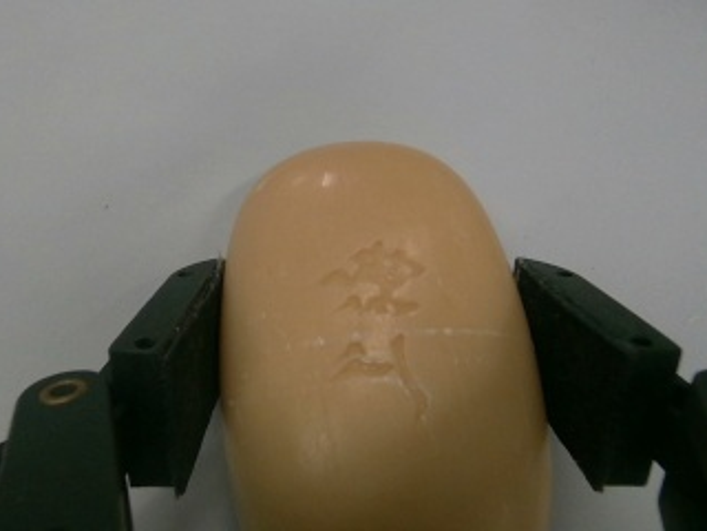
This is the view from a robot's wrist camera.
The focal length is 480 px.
In terms of distance to the camera, between the soap located at <383, 355> and the point at <504, 38> the larger belongs to the point at <504, 38>.
In this image, the depth of the point at <515, 118> is roughly 5.3 in.
The picture puts the point at <398, 377> at a depth of 2.8 in.
Seen from the camera, the point at <445, 430> lies at a depth of 2.8 in.
A straight line from the soap located at <383, 355> to the point at <515, 118> would be 3.6 in long.
The distance between the lens and the point at <405, 246> is 3.2 in.
